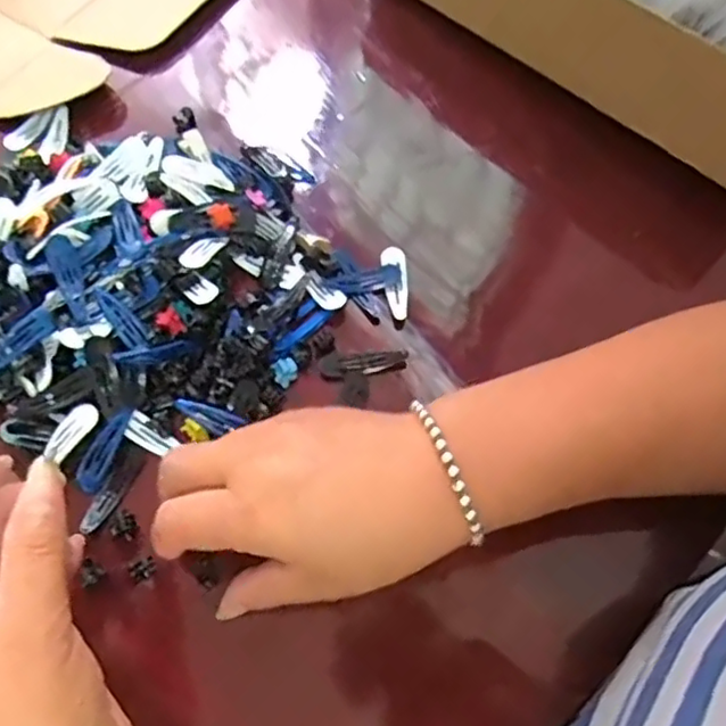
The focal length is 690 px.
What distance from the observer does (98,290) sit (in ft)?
1.164

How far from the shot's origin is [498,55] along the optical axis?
0.458 meters

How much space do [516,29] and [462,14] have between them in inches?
1.72

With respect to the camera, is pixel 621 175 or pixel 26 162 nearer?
pixel 26 162

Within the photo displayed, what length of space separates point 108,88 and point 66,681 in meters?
0.373

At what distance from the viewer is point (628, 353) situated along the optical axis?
11.47 inches

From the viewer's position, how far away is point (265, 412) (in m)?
0.353

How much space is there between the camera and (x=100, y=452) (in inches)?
13.46

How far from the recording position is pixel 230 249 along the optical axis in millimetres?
385

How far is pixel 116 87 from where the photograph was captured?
0.461 meters

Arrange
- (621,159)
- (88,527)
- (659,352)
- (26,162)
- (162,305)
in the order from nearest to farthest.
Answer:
(659,352)
(88,527)
(162,305)
(26,162)
(621,159)

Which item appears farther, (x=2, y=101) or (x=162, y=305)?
(x=2, y=101)

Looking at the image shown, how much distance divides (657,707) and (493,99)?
389mm

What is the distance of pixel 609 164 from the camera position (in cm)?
45.5

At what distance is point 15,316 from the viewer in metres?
0.348

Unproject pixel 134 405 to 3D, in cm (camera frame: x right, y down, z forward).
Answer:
(-11.6, 2.2, 35.0)

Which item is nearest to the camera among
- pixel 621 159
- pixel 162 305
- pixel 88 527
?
pixel 88 527

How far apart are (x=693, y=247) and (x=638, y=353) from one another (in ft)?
0.669

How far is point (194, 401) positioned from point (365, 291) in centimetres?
11.3

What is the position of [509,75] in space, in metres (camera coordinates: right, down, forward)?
(0.098, -0.193, 0.462)

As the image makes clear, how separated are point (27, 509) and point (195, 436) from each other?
0.111 metres

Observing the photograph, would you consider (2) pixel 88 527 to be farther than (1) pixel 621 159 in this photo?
No

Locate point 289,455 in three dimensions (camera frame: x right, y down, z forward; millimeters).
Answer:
(-29, 37, 272)
